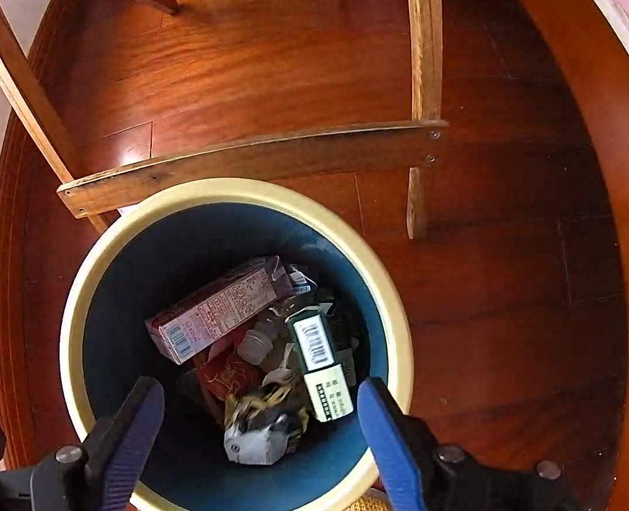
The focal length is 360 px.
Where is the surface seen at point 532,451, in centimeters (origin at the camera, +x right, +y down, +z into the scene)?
(34.7, 28.2, 41.3)

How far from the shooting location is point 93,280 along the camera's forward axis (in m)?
0.23

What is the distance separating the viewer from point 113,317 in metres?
0.26

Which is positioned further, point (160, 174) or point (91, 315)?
point (160, 174)

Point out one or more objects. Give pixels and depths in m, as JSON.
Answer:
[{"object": "bin", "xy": [97, 281], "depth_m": 0.230}]

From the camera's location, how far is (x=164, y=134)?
0.56 meters

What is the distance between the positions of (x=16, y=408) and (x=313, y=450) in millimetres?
574

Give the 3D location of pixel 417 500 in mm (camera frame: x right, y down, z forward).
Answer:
(27, 57, 70)

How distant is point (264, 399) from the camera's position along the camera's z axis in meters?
0.32

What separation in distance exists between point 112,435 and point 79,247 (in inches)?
22.68

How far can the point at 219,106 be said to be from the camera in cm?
56.2

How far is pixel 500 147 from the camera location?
499 mm

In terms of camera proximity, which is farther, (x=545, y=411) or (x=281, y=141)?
(x=545, y=411)

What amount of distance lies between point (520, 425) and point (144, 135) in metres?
0.77

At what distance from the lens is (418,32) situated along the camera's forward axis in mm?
267

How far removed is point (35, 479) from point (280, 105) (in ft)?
1.92

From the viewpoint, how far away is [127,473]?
75 mm

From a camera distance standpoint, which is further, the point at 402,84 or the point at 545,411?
the point at 402,84
